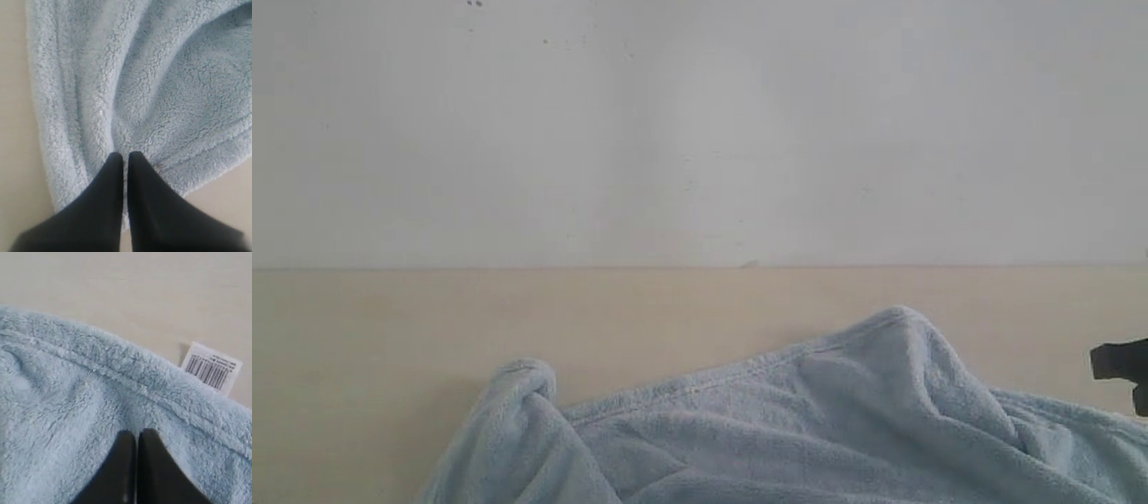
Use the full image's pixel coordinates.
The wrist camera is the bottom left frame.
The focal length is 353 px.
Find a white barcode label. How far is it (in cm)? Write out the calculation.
Pixel: (211, 366)
Edges: (185, 354), (235, 379)
Size in the image = √((235 − 185)² + (379 − 354)²) = 56 px
True size ≈ 3.0 cm
Depth = focal length × true size / size in the image = 353 × 3.0 / 56 = 18.9 cm
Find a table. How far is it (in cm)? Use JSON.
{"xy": [197, 276], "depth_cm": 21.5}
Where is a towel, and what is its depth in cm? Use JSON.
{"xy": [54, 412], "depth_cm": 19.9}
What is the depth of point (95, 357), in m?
0.21
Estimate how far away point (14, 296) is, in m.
0.22
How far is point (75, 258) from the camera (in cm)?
22.8
